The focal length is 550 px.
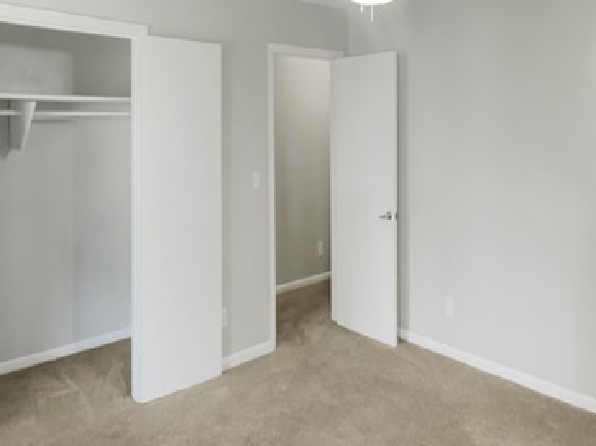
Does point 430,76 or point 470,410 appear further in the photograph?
point 430,76

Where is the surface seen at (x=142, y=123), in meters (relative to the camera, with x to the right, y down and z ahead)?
(-0.84, -0.55, 3.12)

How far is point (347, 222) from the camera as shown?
4.15 meters

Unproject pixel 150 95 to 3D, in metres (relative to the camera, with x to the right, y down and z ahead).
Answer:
(-0.80, -0.71, 3.12)

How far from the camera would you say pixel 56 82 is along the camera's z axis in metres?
3.78

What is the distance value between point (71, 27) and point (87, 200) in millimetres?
1369

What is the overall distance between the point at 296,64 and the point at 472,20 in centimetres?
234

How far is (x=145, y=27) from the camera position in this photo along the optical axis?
315 cm

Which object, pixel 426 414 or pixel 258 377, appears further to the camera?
pixel 258 377

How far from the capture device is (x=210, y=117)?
336 cm

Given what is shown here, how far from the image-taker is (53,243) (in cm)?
384

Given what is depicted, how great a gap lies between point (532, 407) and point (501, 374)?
391 mm

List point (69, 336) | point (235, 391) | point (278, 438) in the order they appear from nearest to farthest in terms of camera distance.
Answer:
1. point (278, 438)
2. point (235, 391)
3. point (69, 336)

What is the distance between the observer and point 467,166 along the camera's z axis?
11.2 ft

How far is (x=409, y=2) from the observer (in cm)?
363

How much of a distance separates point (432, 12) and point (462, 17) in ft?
0.81

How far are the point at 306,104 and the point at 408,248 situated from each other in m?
2.20

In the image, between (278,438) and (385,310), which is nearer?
(278,438)

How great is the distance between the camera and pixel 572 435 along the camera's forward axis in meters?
2.68

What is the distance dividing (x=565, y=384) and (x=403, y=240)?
1.42 meters

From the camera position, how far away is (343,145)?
409cm

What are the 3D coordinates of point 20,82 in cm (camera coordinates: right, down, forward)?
(-172, -89, 363)

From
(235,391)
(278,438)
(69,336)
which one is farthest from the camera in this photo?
(69,336)
